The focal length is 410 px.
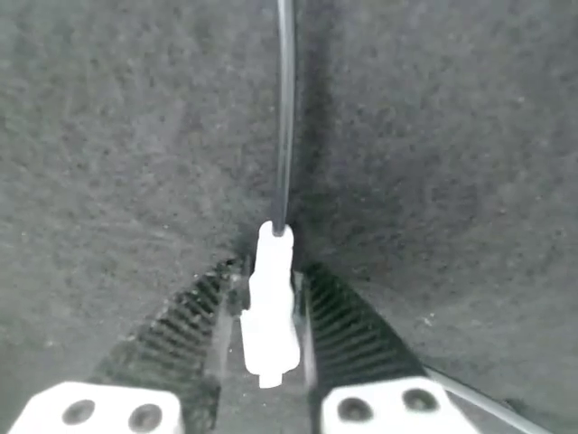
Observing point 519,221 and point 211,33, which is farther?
point 519,221

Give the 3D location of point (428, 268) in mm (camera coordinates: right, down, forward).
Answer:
(39, 15, 112)

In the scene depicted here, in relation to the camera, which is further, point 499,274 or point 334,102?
point 499,274

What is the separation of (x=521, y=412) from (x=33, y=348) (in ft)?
0.61

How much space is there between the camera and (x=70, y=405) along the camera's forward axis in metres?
0.07

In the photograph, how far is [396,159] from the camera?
9.0cm

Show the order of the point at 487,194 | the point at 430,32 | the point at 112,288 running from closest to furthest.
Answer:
the point at 430,32
the point at 487,194
the point at 112,288

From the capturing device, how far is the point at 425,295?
0.389 ft

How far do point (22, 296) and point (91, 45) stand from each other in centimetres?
9.1

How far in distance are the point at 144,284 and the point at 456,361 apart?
105mm

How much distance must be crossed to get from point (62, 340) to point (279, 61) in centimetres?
12.6

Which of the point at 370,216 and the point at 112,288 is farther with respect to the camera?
the point at 112,288

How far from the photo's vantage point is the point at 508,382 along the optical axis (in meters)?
0.15

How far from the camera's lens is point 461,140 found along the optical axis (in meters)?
0.09

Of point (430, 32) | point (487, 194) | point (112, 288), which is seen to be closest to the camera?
point (430, 32)

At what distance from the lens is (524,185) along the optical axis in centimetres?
9.3

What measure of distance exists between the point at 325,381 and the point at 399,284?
0.04 meters

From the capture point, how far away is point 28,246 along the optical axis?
115 mm

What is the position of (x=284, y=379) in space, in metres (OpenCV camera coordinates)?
(0.000, 0.062, 0.152)

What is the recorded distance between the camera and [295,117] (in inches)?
3.37

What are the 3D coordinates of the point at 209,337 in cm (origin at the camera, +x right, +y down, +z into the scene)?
(-1.7, 2.9, 9.3)

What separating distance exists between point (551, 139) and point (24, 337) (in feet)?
0.56

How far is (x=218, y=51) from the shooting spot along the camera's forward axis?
0.08 metres
